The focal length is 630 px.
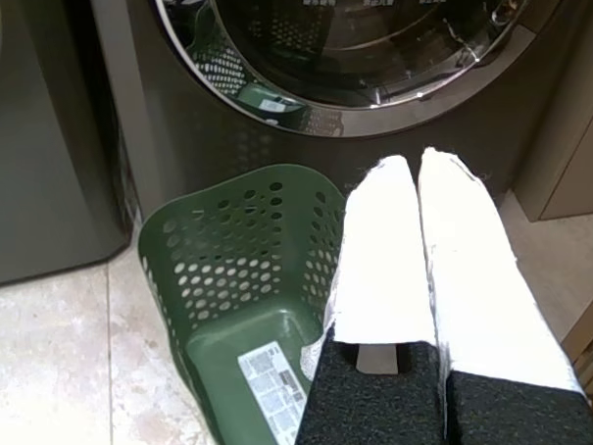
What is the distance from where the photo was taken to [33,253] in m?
1.043

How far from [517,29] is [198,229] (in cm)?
51.2

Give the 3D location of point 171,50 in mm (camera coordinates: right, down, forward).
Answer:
(-153, -209, 773)

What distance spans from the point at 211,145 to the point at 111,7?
0.800 feet

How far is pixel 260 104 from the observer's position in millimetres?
842

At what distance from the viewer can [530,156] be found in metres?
1.106

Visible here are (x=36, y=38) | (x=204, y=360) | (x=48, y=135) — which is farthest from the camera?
(x=204, y=360)

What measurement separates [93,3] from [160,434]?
0.607 metres

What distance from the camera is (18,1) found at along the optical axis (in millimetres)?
717

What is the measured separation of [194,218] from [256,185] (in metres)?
0.093

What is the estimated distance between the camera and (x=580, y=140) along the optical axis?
996 mm

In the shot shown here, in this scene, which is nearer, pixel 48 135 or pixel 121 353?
pixel 48 135

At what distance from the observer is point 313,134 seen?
0.898 m

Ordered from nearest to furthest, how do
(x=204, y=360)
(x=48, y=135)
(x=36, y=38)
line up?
(x=36, y=38) → (x=48, y=135) → (x=204, y=360)

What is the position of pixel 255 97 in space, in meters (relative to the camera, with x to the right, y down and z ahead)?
(-0.055, -0.166, 0.833)

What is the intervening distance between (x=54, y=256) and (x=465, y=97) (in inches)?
27.49

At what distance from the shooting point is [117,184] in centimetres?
102.7

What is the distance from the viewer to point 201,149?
918 mm

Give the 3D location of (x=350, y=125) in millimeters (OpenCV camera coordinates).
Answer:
(75, -139, 890)

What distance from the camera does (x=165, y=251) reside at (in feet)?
2.809

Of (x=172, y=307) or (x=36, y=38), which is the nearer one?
(x=36, y=38)

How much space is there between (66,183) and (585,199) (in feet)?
2.929

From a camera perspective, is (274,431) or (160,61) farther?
(274,431)
